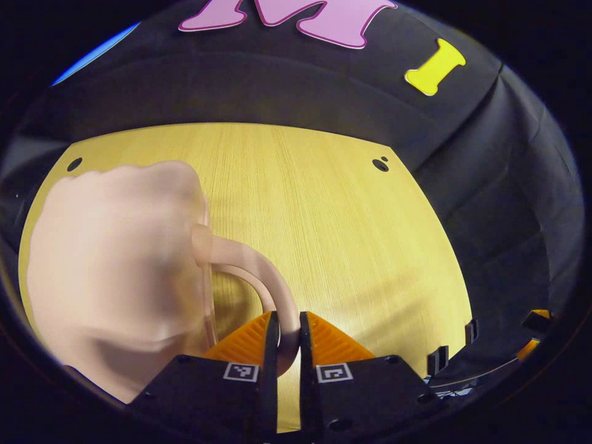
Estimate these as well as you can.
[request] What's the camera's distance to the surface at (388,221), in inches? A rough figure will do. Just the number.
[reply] 16
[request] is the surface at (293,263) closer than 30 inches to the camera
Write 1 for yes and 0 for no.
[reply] 1
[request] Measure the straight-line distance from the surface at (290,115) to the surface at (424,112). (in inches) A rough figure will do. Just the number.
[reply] 16
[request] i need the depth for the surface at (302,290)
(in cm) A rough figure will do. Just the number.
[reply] 27
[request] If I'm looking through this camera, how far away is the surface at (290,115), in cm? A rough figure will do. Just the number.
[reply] 42
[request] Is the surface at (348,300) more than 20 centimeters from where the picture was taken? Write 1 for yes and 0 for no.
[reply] 1
